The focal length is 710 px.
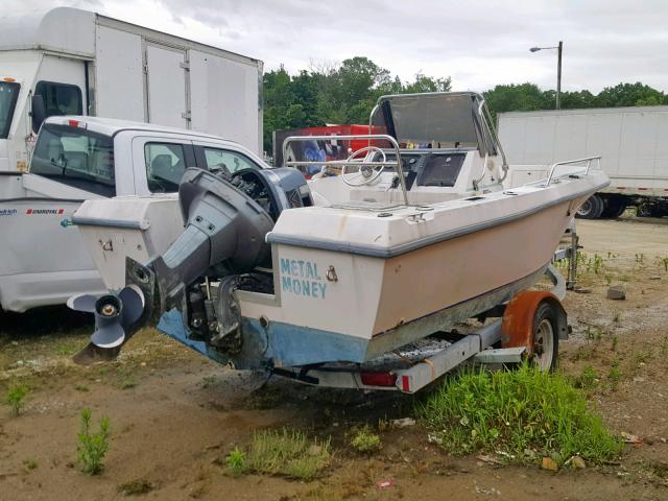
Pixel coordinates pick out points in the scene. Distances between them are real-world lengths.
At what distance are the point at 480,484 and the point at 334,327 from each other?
1112mm

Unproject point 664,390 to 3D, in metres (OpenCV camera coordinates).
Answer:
(2.40, 1.02, 5.15)

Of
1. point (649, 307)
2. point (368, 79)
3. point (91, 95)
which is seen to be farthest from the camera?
point (368, 79)

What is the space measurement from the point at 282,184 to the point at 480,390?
176cm

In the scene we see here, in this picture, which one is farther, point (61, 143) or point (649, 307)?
point (649, 307)

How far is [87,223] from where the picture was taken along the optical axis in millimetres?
4758

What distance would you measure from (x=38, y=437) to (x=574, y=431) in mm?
3159

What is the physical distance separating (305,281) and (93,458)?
145cm

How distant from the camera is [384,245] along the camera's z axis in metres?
3.46

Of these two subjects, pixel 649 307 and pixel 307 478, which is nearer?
pixel 307 478

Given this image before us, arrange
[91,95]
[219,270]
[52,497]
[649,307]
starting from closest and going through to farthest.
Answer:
[52,497] → [219,270] → [649,307] → [91,95]

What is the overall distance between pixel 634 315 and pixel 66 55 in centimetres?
775

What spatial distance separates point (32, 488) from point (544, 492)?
261cm

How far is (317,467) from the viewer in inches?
149

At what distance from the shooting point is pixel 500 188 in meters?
6.29

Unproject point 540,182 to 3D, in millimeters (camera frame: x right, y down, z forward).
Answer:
(1697, -563, 5840)

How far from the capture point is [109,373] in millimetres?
5582

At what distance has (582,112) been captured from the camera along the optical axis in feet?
68.5

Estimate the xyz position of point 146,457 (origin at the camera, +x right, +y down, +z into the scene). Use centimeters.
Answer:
(-106, 117, 401)

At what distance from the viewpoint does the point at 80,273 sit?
6234 mm

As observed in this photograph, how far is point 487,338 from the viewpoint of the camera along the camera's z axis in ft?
16.0

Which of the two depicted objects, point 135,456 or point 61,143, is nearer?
point 135,456

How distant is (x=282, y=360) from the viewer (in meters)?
4.02
